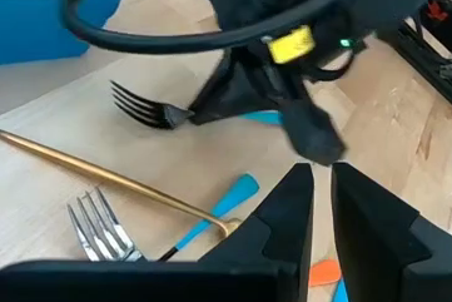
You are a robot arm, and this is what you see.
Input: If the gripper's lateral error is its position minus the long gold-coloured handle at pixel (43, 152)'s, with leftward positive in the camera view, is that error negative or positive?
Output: negative
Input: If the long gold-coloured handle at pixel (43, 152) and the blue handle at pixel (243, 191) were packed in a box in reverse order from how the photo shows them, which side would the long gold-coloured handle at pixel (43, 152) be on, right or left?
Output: right
